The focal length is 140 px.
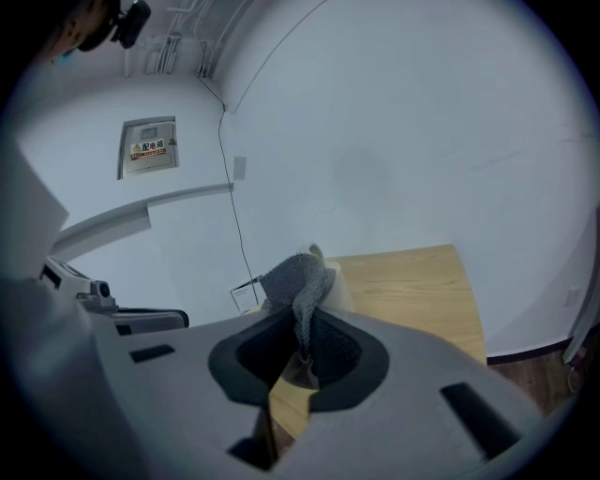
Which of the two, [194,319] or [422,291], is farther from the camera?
[194,319]

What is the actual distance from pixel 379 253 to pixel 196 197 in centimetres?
122.1

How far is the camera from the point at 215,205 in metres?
0.988

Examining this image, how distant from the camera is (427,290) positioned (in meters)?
0.243

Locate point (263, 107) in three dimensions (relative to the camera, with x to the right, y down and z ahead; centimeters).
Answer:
(-24.1, -84.3, 72.3)

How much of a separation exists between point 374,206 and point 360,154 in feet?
0.700

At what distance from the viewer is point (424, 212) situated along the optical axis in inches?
15.48

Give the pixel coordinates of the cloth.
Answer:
(297,278)

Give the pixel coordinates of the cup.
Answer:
(339, 285)

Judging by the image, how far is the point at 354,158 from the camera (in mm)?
503

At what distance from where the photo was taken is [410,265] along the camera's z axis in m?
0.368

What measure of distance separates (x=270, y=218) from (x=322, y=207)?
0.462 metres

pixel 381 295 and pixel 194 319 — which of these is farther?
pixel 194 319

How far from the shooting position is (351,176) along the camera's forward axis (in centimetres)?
53.9

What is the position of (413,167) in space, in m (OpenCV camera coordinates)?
(0.379, -0.229, 0.371)

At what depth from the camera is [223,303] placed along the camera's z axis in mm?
922

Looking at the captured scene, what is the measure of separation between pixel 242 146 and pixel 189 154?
42.8cm

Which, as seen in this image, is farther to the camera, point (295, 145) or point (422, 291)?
point (295, 145)

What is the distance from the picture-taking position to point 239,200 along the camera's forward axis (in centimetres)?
111.8
